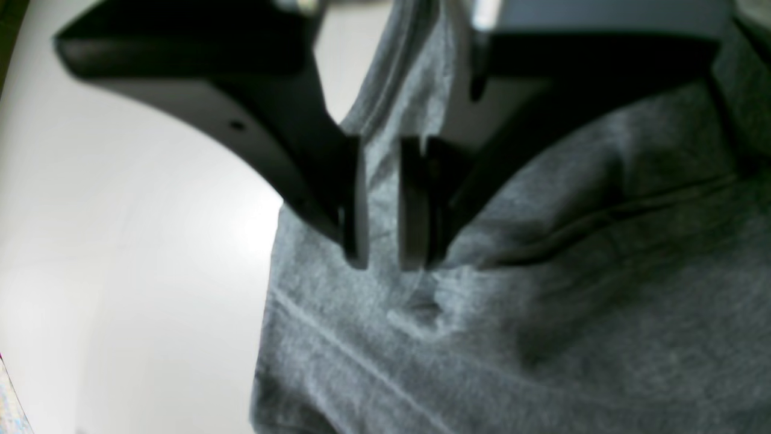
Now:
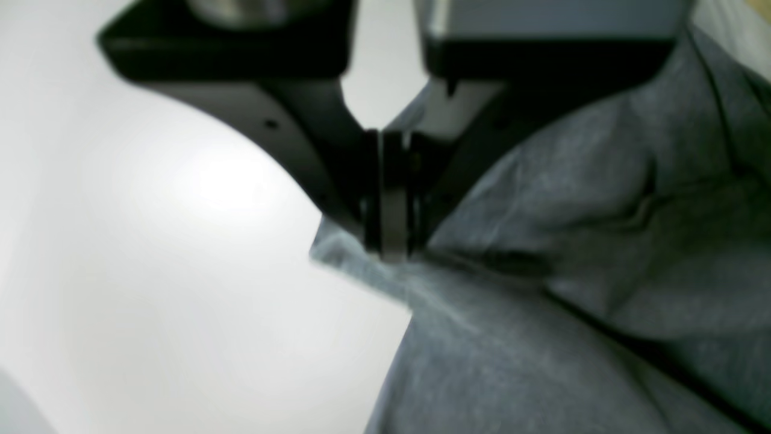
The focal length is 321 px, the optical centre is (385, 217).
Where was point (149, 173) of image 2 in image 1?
[171, 260]
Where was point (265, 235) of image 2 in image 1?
[255, 320]
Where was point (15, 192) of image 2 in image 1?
[88, 275]
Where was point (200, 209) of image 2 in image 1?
[206, 292]
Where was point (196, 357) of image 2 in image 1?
out of view
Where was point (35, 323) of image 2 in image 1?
[106, 388]
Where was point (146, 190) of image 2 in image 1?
[170, 274]
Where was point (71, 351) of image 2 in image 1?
[129, 414]
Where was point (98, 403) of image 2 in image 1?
out of view
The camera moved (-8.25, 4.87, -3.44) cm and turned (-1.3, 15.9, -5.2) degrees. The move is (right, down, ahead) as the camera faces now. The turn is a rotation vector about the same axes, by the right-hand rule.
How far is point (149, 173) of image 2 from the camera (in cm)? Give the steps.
Same point in image 1: (171, 260)
Lens distortion: small
Corrected for the turn = (171, 260) rotated by (1.3, -15.9, 5.2) degrees = (5, 234)
Parallax in x = 5 - 149 = -144 px
Pixels from centre = 5 - 385 = -380 px
Depth = (focal length * move right - pixels from centre * move ahead) / parallax = (321 * (-8.25) - (-380) * (-3.44)) / (-144) = (-2648.25 - 1307.2) / (-144) = -3955.45 / (-144) = 27.5 cm
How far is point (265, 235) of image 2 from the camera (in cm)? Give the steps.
Same point in image 1: (255, 320)
Lens distortion: small
Corrected for the turn = (255, 320) rotated by (1.3, -15.9, 5.2) degrees = (125, 311)
Parallax in x = 125 - 265 = -140 px
Pixels from centre = 125 - 385 = -260 px
Depth = (focal length * move right - pixels from centre * move ahead) / parallax = (321 * (-8.25) - (-260) * (-3.44)) / (-140) = (-2648.25 - 894.4) / (-140) = -3542.65 / (-140) = 25.3 cm
